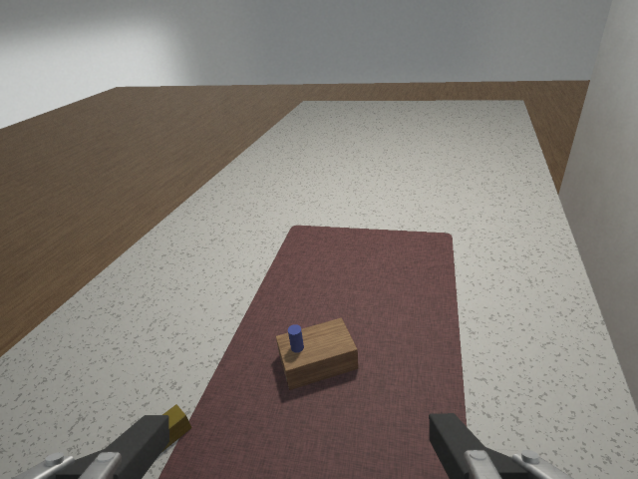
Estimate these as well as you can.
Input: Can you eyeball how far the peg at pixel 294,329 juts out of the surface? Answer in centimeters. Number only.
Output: 3
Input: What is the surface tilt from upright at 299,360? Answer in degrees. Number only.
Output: 88
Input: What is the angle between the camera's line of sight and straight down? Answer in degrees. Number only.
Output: 57
